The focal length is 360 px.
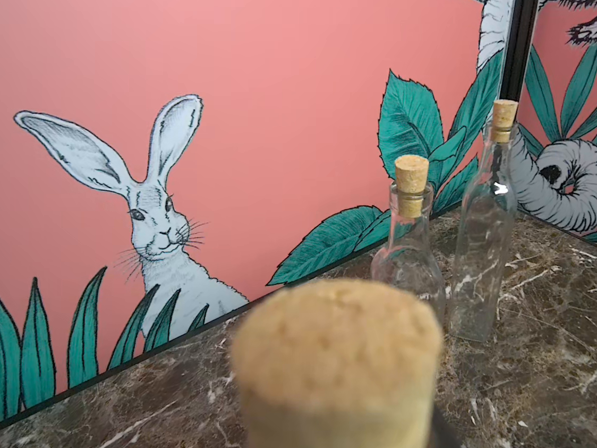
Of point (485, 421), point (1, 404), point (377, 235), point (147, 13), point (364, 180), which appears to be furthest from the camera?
point (377, 235)

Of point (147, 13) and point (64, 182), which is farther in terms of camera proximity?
point (64, 182)

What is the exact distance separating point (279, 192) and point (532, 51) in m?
0.546

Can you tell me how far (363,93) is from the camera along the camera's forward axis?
1.751 ft

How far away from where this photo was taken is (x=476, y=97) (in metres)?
0.651

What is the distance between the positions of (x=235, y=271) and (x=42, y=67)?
11.95 inches

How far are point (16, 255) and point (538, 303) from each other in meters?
0.627

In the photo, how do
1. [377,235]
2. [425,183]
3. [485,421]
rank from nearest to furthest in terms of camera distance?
[425,183] → [485,421] → [377,235]

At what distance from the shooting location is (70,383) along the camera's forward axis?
19.81 inches

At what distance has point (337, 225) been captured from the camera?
23.91 inches

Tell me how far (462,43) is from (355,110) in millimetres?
246

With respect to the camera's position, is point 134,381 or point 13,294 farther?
point 134,381

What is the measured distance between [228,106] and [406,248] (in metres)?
0.303

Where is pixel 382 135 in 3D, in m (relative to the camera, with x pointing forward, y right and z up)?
(0.580, 0.142, 0.139)

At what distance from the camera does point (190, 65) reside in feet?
1.378

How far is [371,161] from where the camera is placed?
59.0 cm

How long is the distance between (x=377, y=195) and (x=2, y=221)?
0.484 m

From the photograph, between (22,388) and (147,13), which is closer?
(147,13)

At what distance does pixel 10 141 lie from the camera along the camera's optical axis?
0.381 meters

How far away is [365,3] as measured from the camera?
1.580ft

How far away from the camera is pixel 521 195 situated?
0.724m

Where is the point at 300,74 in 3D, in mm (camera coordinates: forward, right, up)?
(480, 6, 188)

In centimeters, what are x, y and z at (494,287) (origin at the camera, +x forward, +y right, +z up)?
(38.1, 22.6, -6.8)
